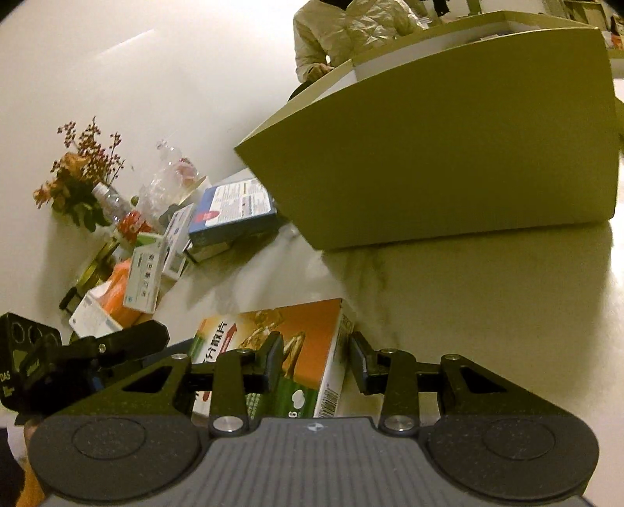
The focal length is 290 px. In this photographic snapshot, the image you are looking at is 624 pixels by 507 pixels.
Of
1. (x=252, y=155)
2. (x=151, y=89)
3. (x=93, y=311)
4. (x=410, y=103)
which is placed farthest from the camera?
(x=151, y=89)

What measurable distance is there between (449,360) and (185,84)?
43.39 inches

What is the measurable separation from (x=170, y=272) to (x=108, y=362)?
300 millimetres

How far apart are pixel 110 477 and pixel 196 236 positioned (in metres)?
0.309

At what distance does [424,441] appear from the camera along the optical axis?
0.051 m

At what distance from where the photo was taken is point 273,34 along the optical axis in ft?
3.688

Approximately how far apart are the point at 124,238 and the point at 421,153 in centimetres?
54.6

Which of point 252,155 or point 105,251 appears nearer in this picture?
point 252,155

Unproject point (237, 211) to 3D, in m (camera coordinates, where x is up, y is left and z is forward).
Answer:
(0.069, 0.089, 0.336)

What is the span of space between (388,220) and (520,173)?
0.096 metres

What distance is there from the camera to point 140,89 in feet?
2.223

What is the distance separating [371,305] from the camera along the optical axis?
18.8 centimetres

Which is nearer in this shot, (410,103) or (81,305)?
(410,103)

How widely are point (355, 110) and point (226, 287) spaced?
0.240 meters

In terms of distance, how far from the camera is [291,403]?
12.4 cm

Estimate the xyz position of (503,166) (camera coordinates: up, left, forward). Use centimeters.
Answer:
(5.5, -10.2, 12.5)

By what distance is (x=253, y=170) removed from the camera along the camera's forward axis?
20.5 centimetres

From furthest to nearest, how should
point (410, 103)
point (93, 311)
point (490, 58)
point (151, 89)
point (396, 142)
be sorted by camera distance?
point (151, 89)
point (93, 311)
point (396, 142)
point (410, 103)
point (490, 58)

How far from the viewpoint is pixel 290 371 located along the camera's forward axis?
138 mm

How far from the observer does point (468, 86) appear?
0.331ft

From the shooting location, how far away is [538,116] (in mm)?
93

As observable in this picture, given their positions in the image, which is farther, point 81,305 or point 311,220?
point 81,305

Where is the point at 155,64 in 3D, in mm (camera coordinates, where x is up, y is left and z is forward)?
(697, 535, 704)
